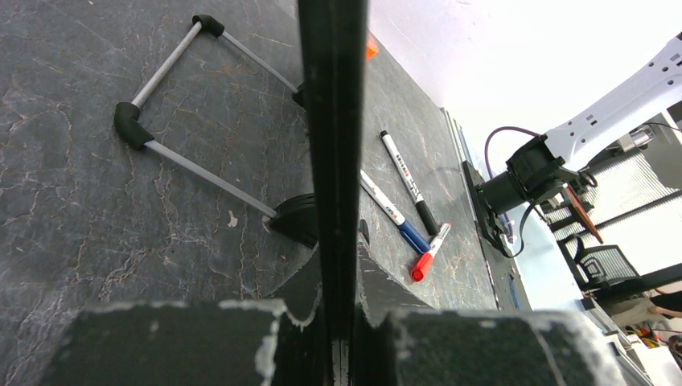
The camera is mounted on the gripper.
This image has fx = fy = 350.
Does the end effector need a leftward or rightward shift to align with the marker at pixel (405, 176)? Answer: right
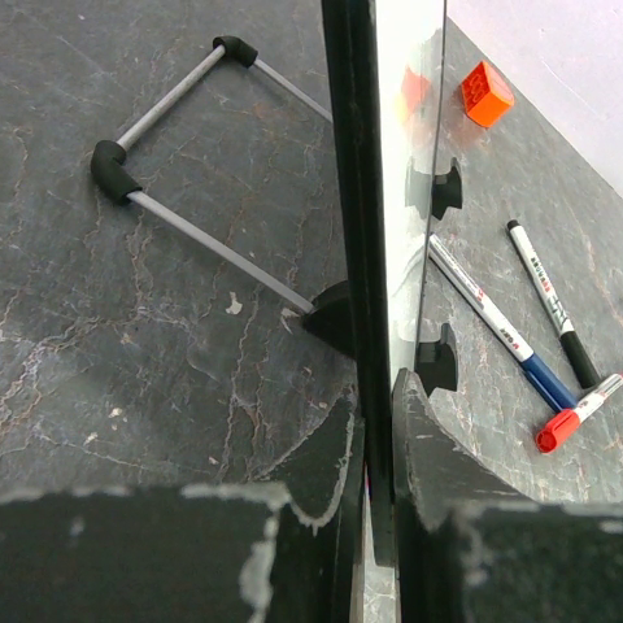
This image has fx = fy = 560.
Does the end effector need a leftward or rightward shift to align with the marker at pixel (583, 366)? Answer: right
